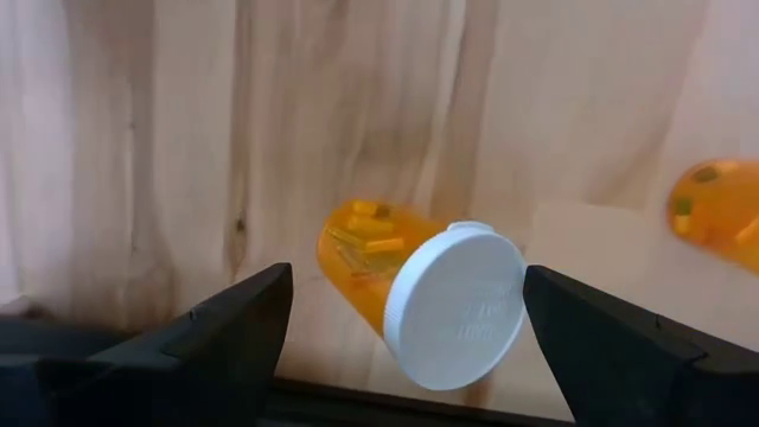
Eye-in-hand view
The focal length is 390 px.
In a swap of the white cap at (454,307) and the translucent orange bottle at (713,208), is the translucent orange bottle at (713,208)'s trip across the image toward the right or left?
Left
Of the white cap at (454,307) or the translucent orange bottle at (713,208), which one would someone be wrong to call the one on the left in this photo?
The translucent orange bottle
